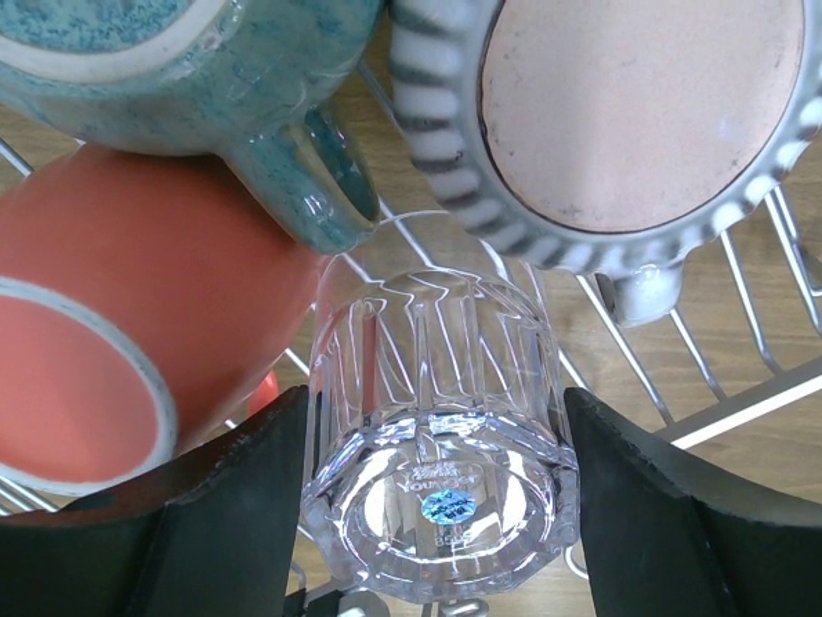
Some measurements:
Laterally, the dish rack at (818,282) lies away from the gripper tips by 169 millimeters right.
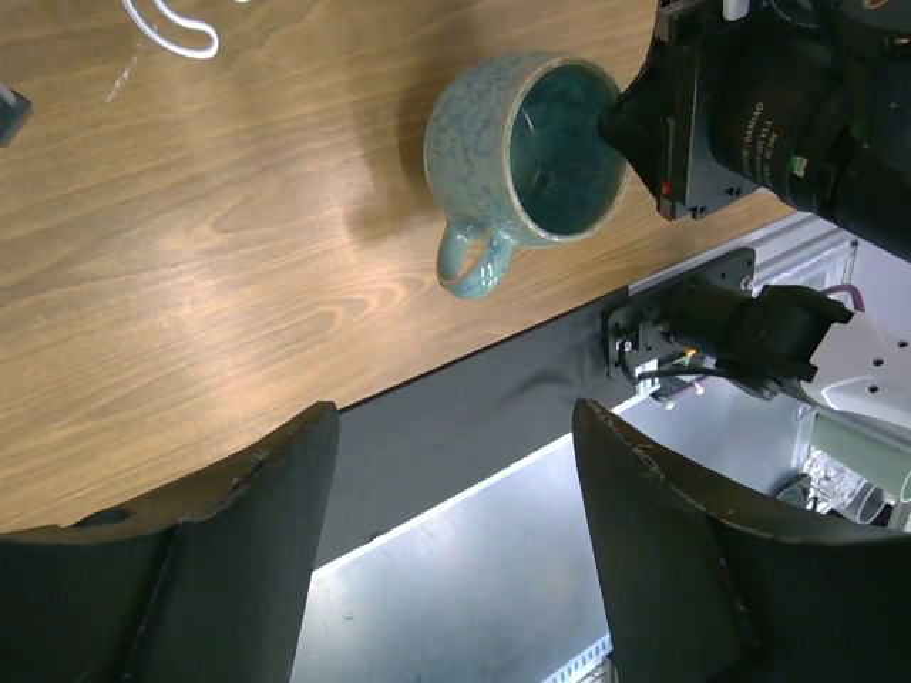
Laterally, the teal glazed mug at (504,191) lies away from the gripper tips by 24 millimeters right.
